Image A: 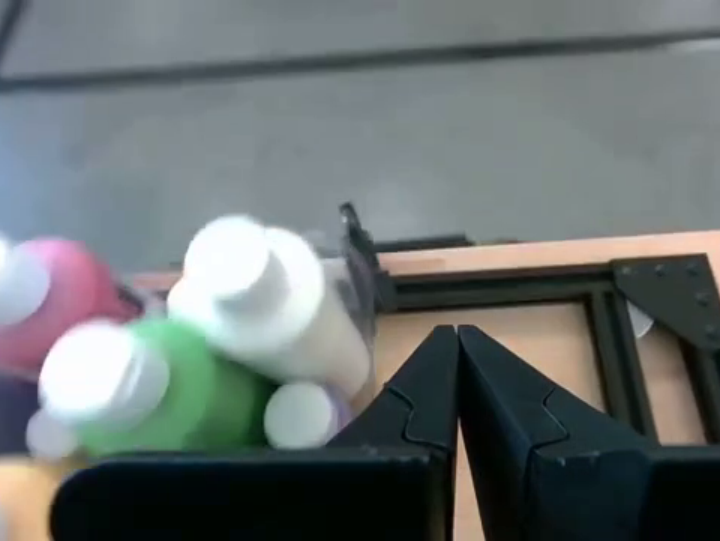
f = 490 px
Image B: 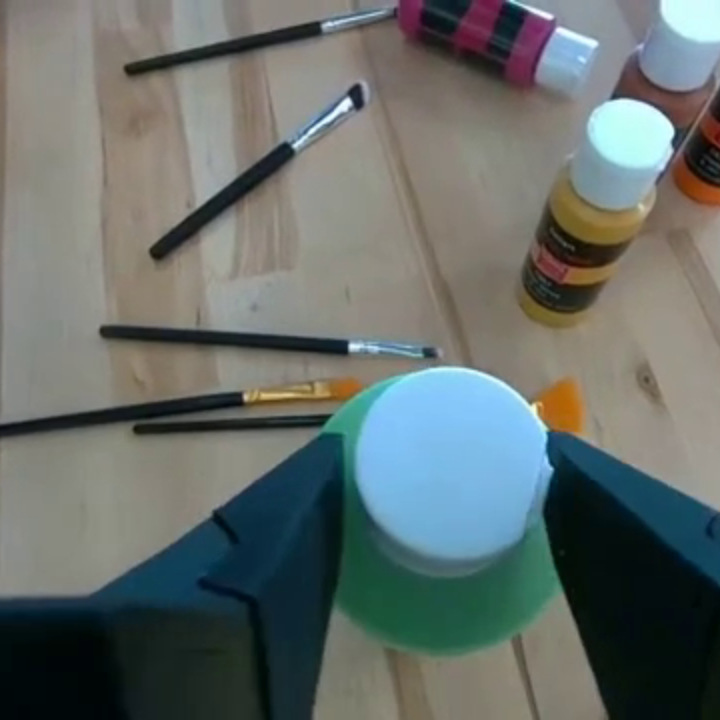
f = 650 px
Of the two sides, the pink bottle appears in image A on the left.
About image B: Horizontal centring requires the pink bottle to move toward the left.
